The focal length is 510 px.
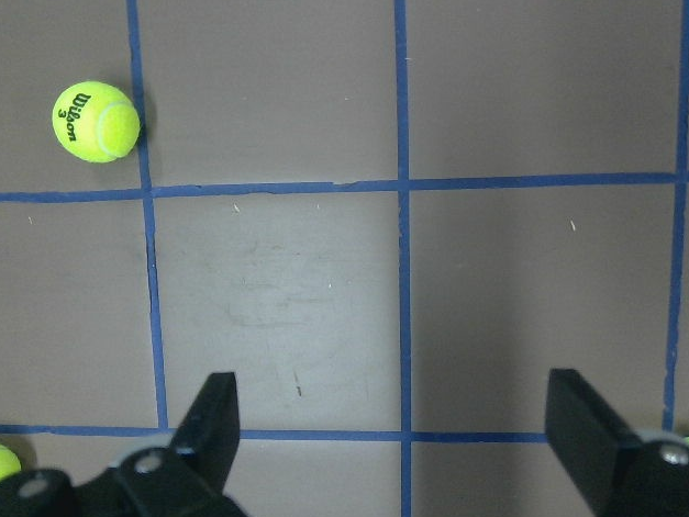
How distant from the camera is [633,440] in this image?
4.19 inches

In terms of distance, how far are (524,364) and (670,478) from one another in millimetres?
397

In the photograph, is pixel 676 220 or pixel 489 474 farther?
pixel 489 474

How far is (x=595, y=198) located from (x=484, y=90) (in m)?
0.135

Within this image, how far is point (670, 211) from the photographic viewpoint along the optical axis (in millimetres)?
440

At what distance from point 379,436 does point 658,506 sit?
42.9 cm

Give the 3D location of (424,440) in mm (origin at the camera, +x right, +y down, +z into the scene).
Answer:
(76, 173, 486)

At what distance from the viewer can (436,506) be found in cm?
49.3

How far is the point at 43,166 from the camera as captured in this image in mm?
485

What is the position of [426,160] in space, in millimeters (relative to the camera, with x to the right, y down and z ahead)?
(73, -86, 453)

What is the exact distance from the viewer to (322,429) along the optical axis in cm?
49.4

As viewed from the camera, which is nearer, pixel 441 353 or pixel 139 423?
pixel 441 353

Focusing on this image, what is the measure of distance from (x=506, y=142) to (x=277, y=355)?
0.284 metres

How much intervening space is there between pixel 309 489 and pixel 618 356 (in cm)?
31.6

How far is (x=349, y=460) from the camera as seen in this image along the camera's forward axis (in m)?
0.495

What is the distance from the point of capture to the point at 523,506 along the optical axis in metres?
0.486

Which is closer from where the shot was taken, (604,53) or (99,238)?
(604,53)

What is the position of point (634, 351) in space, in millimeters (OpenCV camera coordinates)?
(261, 84, 458)

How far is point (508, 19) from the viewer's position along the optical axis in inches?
17.00

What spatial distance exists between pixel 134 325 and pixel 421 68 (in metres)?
0.357

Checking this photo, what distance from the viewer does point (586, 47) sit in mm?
429
